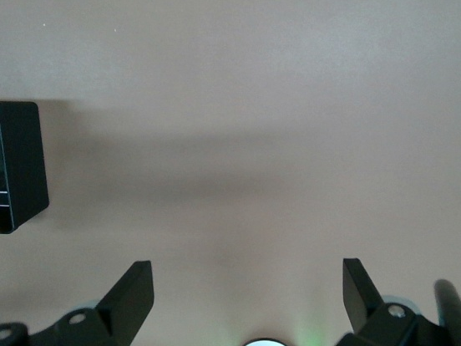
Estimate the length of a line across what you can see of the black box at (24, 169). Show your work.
Physical size: about 22.2 cm
Endpoints: (24, 102), (24, 221)
Size in pixels = 221 - 102 = 119 px
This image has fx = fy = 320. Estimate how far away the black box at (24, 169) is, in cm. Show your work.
Distance = focal length * physical size / size in pixels = 320 * 22.2 / 119 = 59.7 cm
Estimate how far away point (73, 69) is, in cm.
62.0
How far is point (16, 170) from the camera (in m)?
0.573
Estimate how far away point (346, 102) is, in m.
0.600
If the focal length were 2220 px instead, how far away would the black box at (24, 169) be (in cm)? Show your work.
Distance = focal length * physical size / size in pixels = 2220 * 22.2 / 119 = 414.2 cm
